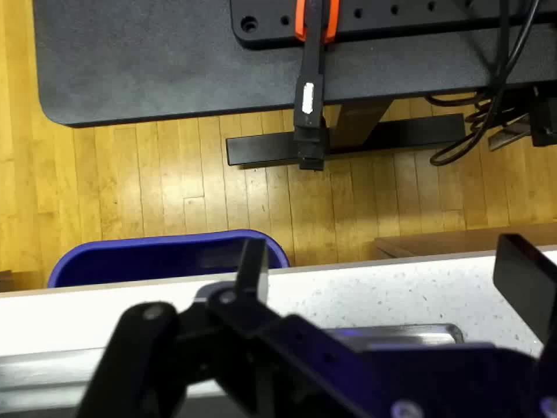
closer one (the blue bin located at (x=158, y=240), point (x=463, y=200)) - The blue bin located at (x=158, y=240)
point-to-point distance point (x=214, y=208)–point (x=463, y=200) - 67.7cm
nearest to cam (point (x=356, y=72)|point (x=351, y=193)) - Point (x=356, y=72)
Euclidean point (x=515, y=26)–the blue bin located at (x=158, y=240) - 55.5cm
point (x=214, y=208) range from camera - 117.3cm
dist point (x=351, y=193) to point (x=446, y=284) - 86.9cm
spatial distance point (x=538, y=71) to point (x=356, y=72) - 12.8cm
